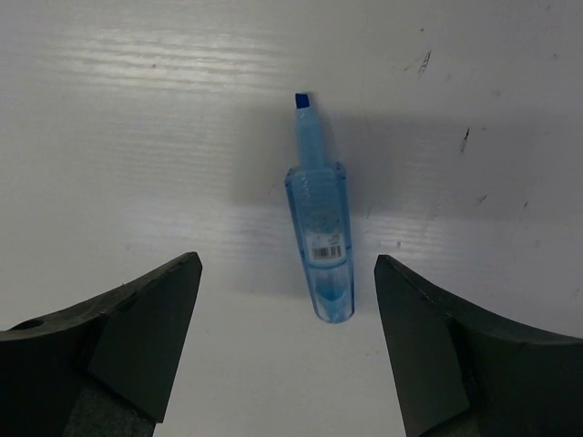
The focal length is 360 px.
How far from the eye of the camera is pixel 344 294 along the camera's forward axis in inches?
6.91

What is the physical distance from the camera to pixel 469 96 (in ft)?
0.472

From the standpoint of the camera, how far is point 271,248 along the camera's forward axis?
0.593 ft

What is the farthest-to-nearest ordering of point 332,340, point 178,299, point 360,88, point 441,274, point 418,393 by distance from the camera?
point 332,340, point 441,274, point 360,88, point 178,299, point 418,393

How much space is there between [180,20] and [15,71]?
0.259ft

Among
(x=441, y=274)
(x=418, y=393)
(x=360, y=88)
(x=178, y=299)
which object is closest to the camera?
(x=418, y=393)

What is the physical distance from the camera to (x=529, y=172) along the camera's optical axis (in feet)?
0.507

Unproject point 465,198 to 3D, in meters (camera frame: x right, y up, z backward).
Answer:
(0.075, 0.008, -0.162)

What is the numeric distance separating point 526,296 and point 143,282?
0.592 ft

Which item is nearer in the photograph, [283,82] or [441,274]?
[283,82]

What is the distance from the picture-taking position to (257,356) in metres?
0.213

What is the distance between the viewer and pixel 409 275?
11.5cm

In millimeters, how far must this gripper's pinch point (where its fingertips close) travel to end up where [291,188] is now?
32

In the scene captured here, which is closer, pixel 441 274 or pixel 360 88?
pixel 360 88

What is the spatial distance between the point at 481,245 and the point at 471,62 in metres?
0.084

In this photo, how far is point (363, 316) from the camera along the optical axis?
7.64 inches

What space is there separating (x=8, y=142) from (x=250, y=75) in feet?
0.401

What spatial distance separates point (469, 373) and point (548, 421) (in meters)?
0.016

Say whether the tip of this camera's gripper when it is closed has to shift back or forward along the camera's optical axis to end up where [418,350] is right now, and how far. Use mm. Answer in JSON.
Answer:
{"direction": "back", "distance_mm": 55}

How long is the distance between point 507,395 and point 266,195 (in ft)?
0.421

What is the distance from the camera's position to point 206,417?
241 mm

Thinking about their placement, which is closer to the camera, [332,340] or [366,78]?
[366,78]

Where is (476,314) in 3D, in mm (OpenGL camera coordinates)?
(42, -23, -84)

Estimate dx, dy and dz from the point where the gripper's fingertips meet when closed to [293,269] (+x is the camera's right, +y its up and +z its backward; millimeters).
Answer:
(3, -8, -36)

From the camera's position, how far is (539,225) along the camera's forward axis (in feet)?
0.539

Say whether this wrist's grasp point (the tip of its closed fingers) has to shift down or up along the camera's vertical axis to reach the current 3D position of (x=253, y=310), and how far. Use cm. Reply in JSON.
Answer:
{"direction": "down", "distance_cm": 3.4}

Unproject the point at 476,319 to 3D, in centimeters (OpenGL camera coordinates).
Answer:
(4.0, -2.3, -8.0)
